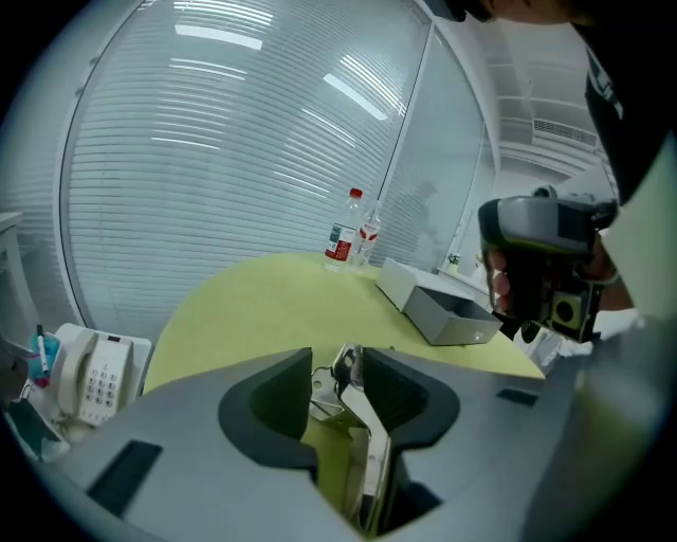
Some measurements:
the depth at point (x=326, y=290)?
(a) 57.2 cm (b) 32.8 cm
(b) 32.8 cm
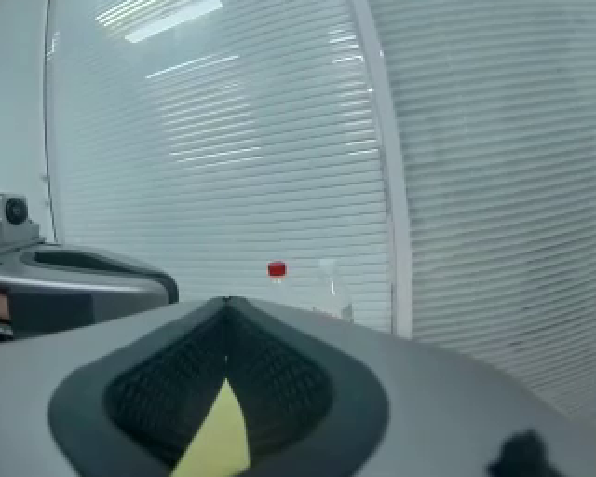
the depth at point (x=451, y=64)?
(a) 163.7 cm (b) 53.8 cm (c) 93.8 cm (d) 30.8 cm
(b) 53.8 cm
